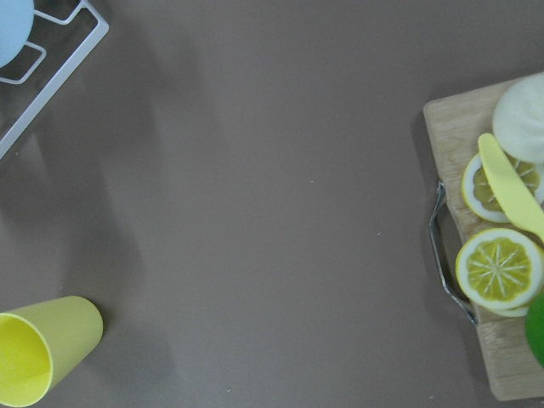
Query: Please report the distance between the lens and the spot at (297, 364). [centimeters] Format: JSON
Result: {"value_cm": 34.6}
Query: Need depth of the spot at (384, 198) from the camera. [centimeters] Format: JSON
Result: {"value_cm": 32.3}
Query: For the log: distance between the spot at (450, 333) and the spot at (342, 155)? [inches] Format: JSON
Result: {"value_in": 6.7}
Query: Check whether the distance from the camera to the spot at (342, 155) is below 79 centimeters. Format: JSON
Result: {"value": true}
